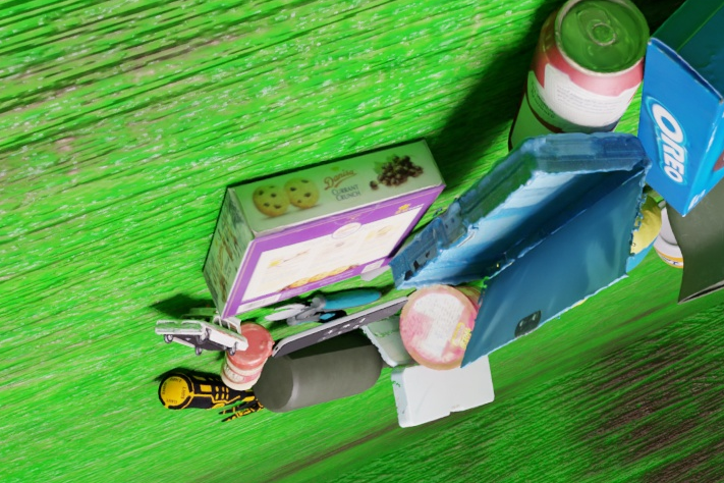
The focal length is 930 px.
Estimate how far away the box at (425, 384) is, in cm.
111.5
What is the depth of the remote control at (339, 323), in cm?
94.0
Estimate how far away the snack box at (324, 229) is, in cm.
66.5
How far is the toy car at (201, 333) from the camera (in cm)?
76.0
